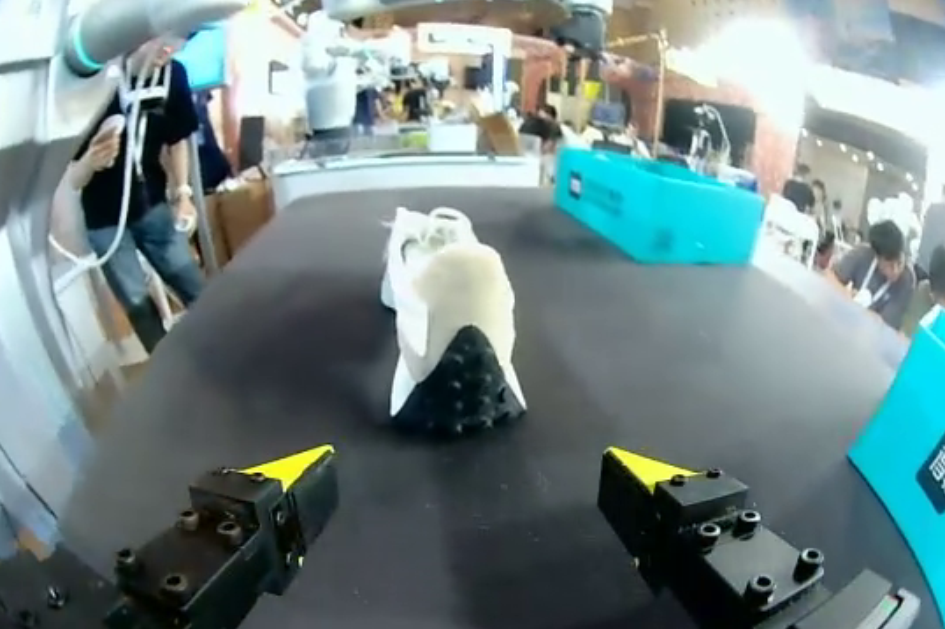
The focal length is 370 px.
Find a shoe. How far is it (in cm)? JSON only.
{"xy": [447, 287], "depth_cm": 19.7}
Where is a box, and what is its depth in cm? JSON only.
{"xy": [664, 213], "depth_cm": 49.0}
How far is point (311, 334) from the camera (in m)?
0.337
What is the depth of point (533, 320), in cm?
37.4
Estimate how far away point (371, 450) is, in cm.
22.4
